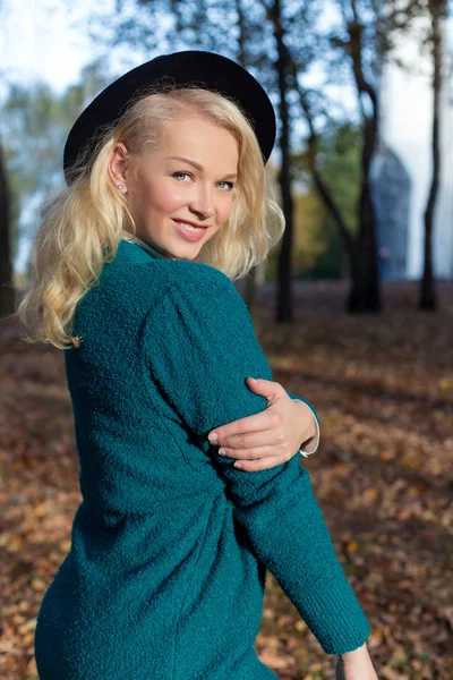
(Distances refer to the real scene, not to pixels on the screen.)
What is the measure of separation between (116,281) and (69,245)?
18 cm

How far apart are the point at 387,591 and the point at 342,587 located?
3613 millimetres

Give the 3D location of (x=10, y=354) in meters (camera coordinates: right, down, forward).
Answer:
(-3.64, 0.24, 12.09)

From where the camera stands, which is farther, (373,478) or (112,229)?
(373,478)

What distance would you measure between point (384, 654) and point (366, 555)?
1.27m

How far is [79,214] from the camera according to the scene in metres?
1.56

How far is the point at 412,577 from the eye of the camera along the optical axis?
4855mm

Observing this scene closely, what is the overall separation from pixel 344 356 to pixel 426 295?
18.6 feet

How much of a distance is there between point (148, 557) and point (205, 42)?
10373 millimetres

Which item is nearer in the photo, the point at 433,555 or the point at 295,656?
the point at 295,656

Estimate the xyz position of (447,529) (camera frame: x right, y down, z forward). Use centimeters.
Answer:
(175, 150, 566)

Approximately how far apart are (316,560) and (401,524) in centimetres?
479

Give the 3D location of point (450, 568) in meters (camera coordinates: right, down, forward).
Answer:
(1.55, 1.58, 4.96)

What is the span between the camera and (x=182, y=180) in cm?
156

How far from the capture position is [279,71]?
11.8 meters

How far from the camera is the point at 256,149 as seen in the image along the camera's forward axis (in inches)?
66.8

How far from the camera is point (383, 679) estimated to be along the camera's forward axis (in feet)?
12.2

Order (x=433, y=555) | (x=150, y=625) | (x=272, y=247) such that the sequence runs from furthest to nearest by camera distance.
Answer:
(x=433, y=555) → (x=272, y=247) → (x=150, y=625)

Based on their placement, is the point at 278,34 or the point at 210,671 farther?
the point at 278,34

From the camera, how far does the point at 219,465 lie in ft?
4.51

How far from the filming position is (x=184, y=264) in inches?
54.4

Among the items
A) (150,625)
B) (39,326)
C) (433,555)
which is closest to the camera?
(150,625)

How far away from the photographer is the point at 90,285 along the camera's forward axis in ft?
4.80
